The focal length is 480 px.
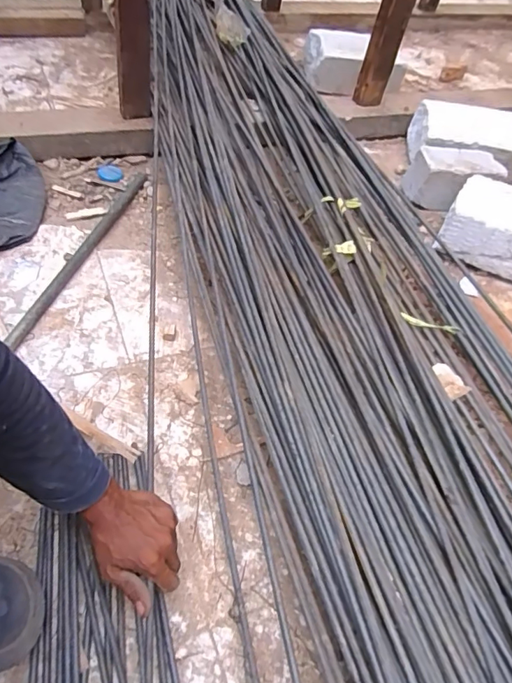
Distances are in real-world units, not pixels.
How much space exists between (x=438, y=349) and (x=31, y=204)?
0.83m

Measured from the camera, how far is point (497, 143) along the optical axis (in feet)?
4.26

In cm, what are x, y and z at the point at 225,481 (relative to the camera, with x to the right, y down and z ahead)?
(-4.2, 19.5, 65.6)

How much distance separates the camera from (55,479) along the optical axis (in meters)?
0.46

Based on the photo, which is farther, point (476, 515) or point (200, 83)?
point (200, 83)

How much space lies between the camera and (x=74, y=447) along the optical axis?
0.47 m

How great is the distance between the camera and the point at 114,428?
68.1 cm

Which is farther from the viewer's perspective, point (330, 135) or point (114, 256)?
point (330, 135)

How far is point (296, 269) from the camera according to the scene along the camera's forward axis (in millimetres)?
827

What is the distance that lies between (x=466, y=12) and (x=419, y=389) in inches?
89.31

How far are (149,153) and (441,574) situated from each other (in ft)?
3.49

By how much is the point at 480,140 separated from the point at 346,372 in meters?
0.92

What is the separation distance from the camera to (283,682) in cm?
50.9

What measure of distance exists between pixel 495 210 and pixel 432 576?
744 mm

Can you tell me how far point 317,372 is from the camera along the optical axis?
0.70 metres

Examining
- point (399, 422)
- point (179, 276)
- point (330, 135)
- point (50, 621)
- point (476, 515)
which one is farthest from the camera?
point (330, 135)

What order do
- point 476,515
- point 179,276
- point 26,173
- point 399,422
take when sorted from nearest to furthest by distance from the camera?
point 476,515 < point 399,422 < point 179,276 < point 26,173

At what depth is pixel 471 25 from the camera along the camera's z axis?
2189 mm

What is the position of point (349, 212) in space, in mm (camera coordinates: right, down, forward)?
(170, -236, 942)

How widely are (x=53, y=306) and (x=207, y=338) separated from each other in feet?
0.90

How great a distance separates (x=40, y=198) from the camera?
1.01 meters

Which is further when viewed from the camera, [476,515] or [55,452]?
[476,515]

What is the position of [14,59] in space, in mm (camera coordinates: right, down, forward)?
(-729, -843, 1461)
